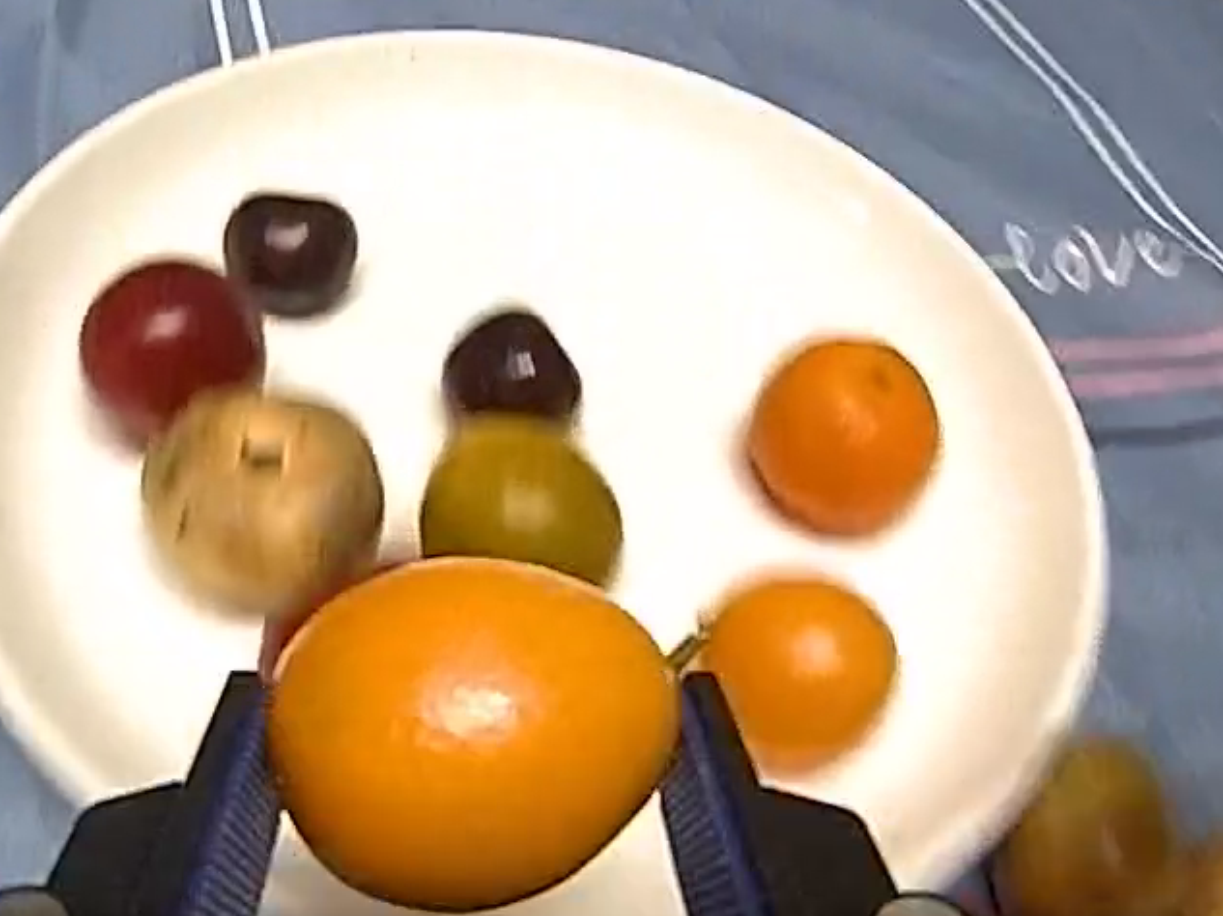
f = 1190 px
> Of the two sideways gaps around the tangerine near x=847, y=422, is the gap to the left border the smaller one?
no
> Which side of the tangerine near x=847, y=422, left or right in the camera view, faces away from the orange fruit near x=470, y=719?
right
